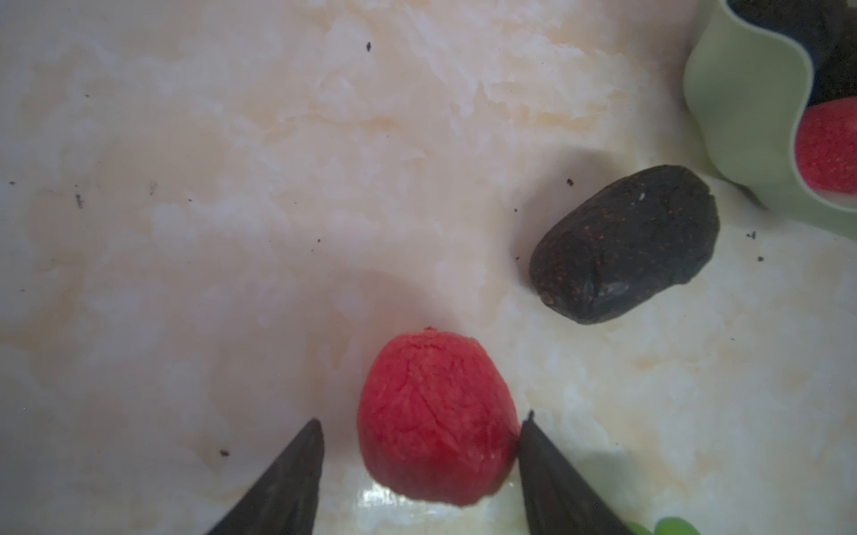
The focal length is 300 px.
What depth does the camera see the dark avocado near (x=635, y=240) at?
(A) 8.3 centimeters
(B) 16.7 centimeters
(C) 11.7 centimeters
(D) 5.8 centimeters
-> (C) 11.7 centimeters
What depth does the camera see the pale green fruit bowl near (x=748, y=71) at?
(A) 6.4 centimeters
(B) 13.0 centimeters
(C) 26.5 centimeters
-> (B) 13.0 centimeters
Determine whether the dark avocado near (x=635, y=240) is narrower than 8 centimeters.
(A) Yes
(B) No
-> (A) Yes
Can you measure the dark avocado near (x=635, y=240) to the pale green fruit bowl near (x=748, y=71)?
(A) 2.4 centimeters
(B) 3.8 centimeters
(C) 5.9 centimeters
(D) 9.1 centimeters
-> (D) 9.1 centimeters
